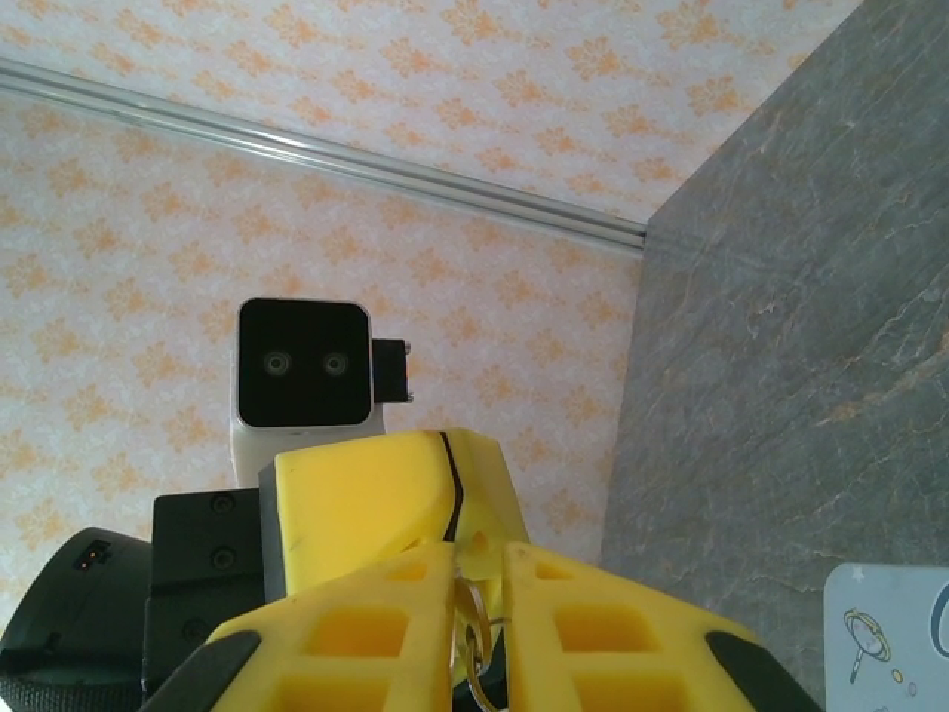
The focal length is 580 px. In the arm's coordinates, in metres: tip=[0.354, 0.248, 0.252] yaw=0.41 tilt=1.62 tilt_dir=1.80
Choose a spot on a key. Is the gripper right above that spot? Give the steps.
Key: pixel (478, 631)
Spot straight below the gripper: (482, 569)
Error right in the picture: about -0.024 m
Error up in the picture: about 0.015 m (measured in the arm's xy plane; from this camera angle, the point appears below the landing spot)
Picture right, in the arm's axes = (cos(yaw), sin(yaw)) = (cos(0.41), sin(0.41)) = (0.917, 0.399)
Picture up, in the arm's axes = (-sin(yaw), cos(yaw)) = (-0.399, 0.917)
Move = error right * picture right + error up * picture up = -0.024 * (0.917, 0.399) + 0.015 * (-0.399, 0.917) = (-0.028, 0.004) m
Goal = tip + move = (0.354, 0.248) + (-0.028, 0.004) = (0.326, 0.252) m
Length of the move = sqrt((-0.028)^2 + 0.004^2) = 0.028 m
Lined up (within 0.02 m)? 0.028 >= 0.02, so no
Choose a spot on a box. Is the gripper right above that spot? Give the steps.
Box: pixel (890, 640)
Spot straight below the gripper: (482, 569)
Error right in the picture: about -0.050 m (measured in the arm's xy plane; from this camera angle, the point appears right of the landing spot)
Error up in the picture: about 0.084 m (measured in the arm's xy plane; from this camera angle, the point appears below the landing spot)
Picture right, in the arm's axes = (cos(yaw), sin(yaw)) = (cos(0.41), sin(0.41)) = (0.917, 0.399)
Picture up, in the arm's axes = (-sin(yaw), cos(yaw)) = (-0.399, 0.917)
Move = error right * picture right + error up * picture up = -0.050 * (0.917, 0.399) + 0.084 * (-0.399, 0.917) = (-0.079, 0.057) m
Goal = tip + move = (0.354, 0.248) + (-0.079, 0.057) = (0.275, 0.305) m
Length of the move = sqrt((-0.079)^2 + 0.057^2) = 0.097 m
Lined up (within 0.02 m)? 0.097 >= 0.02, so no
